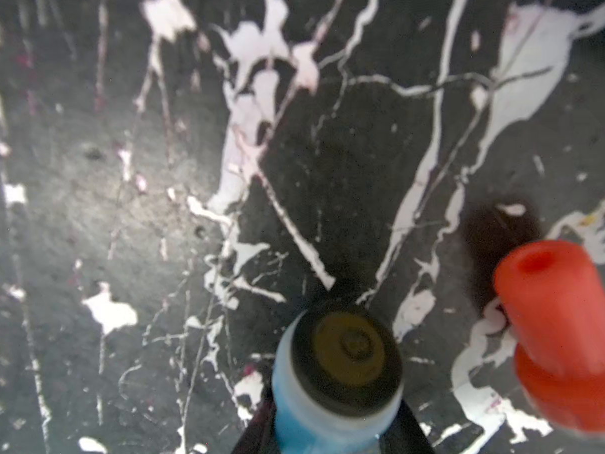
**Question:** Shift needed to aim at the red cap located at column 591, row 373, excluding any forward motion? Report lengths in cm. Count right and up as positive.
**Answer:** (+4.8, +3.6)

